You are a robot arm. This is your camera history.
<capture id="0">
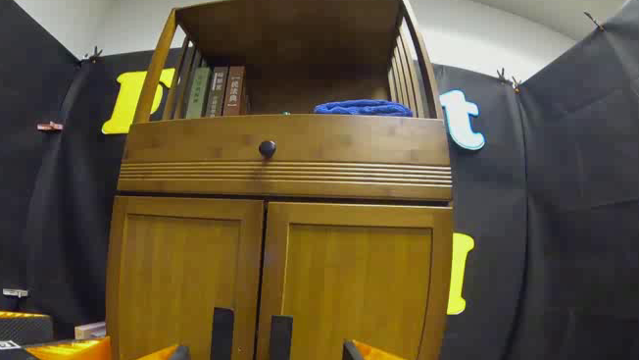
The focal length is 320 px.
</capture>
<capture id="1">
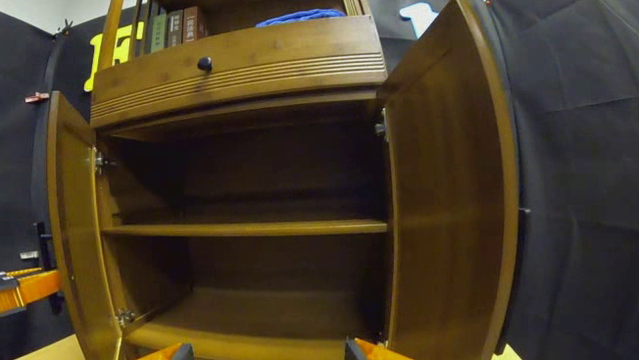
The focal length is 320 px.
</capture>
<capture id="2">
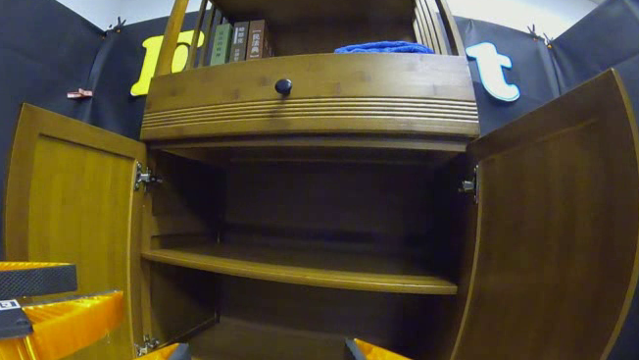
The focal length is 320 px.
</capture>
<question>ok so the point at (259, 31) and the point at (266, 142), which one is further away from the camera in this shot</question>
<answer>the point at (259, 31)</answer>
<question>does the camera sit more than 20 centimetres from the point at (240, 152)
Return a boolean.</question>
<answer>true</answer>
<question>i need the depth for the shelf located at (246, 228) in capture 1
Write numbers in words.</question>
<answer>forty-nine centimetres</answer>
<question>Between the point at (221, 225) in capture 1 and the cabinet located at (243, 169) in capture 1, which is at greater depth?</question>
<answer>the cabinet located at (243, 169) in capture 1</answer>
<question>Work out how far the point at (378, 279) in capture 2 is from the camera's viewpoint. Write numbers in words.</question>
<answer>forty-five centimetres</answer>
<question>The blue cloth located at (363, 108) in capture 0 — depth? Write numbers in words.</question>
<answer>fifty-eight centimetres</answer>
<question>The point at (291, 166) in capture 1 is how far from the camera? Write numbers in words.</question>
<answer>eighty-two centimetres</answer>
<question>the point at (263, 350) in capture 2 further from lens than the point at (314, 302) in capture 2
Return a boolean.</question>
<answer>false</answer>
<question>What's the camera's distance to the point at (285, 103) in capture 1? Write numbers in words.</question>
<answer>forty-eight centimetres</answer>
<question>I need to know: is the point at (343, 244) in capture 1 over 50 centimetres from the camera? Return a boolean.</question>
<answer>true</answer>
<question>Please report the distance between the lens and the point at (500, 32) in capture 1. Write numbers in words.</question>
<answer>one hundred one centimetres</answer>
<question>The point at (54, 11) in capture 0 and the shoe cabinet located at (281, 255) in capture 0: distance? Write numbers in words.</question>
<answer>one hundred ninety-nine centimetres</answer>
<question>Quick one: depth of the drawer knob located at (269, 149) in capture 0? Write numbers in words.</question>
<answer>forty-six centimetres</answer>
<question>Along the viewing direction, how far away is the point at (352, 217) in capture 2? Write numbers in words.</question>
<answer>seventy-six centimetres</answer>
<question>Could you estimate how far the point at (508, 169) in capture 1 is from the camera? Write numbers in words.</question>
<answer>sixteen centimetres</answer>
